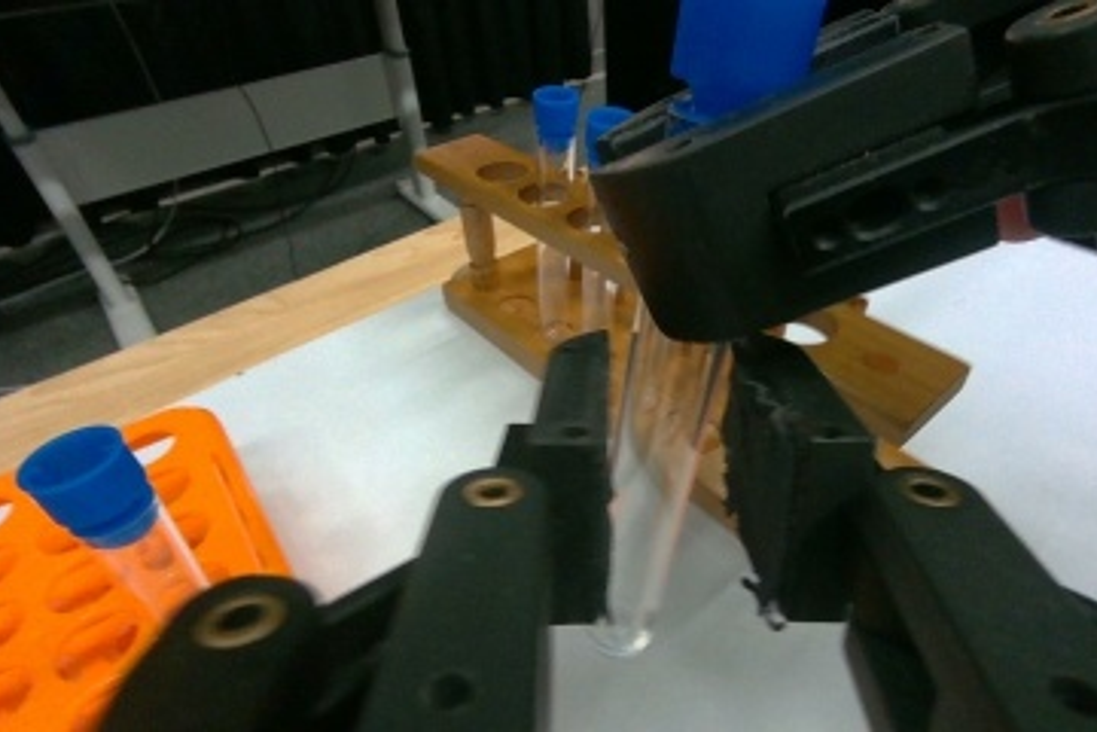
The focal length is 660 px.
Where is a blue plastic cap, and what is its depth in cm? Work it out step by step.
Location: (745, 38)
Edge pixels: (671, 61), (809, 61)
Size in pixels = 809 - 671 = 138 px
Real size: about 1.6 cm
Depth = focal length * real size / size in pixels = 660 * 1.6 / 138 = 7.7 cm
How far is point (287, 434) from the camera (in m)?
0.283
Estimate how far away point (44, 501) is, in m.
0.112
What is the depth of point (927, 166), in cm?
6.6
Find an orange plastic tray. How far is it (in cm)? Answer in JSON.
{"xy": [59, 629], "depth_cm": 16.5}
